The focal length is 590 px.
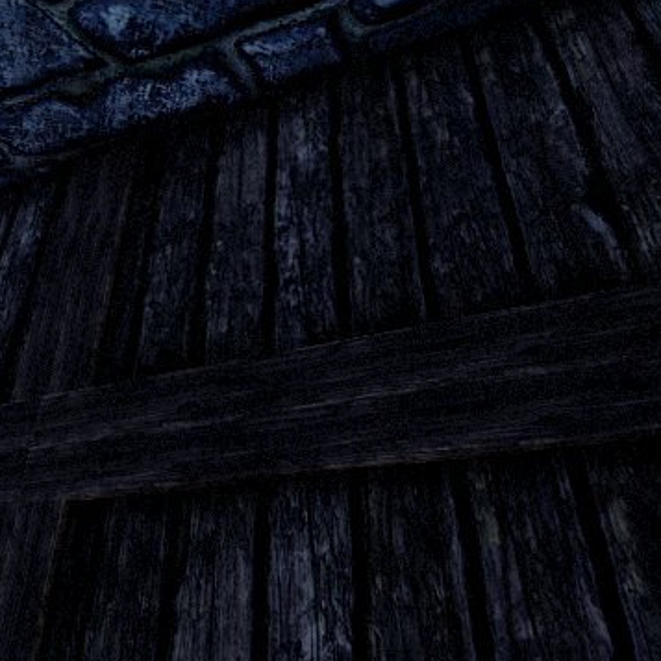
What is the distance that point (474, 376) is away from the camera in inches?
53.1

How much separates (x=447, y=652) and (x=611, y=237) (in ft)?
3.09

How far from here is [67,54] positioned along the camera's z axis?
6.18 feet

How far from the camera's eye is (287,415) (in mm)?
1468

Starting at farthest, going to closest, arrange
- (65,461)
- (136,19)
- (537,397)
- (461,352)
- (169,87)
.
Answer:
(169,87)
(136,19)
(65,461)
(461,352)
(537,397)

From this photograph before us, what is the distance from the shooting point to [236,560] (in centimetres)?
140

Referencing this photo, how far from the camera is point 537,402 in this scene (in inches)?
50.4

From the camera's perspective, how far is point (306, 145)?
189cm

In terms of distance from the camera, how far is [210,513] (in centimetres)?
147

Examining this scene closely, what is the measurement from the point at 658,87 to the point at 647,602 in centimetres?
120

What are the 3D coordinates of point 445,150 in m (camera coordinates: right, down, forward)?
(0.33, -0.52, 1.68)

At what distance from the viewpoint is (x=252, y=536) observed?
142cm

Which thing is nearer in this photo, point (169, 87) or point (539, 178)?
point (539, 178)

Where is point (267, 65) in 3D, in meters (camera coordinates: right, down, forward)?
(-0.22, -0.93, 1.97)

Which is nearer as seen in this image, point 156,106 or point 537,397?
point 537,397

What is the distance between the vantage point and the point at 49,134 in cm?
220

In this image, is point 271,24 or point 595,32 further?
point 271,24

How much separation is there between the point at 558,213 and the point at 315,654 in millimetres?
1120

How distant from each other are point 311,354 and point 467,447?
437mm

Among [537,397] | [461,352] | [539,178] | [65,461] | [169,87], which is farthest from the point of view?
[169,87]

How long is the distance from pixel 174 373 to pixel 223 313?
216 mm

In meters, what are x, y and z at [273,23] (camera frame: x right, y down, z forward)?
(-0.19, -1.01, 1.82)

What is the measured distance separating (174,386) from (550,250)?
1.03 metres
